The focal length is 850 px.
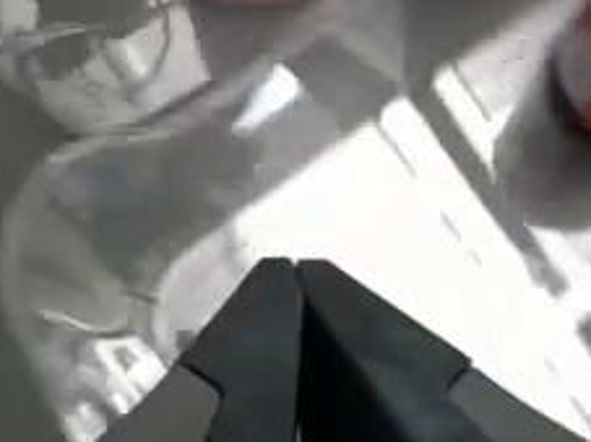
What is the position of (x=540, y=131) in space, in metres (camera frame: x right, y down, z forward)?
(0.084, -0.032, 0.299)

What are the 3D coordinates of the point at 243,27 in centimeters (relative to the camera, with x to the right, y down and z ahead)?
(-2.0, -7.2, 30.9)

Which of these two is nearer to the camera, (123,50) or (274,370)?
(274,370)

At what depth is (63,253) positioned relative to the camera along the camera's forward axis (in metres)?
0.293

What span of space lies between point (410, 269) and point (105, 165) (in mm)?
112

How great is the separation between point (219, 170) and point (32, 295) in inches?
3.09

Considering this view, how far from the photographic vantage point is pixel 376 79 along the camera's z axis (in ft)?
0.997

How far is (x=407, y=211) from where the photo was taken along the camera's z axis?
0.293 m

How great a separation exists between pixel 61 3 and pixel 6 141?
0.058m

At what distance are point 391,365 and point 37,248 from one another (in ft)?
0.782

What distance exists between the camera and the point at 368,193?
0.295 meters

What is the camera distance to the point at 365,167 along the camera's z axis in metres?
0.297

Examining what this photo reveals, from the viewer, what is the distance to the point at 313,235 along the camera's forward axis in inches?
11.51

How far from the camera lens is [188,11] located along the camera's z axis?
0.311 m

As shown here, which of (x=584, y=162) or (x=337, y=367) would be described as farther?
(x=584, y=162)

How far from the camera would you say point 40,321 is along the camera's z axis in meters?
0.288

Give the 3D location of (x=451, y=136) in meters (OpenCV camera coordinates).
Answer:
(0.054, -0.030, 0.299)

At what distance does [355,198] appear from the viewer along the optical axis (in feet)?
0.967

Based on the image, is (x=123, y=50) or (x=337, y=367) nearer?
(x=337, y=367)

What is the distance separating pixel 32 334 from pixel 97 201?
0.051m
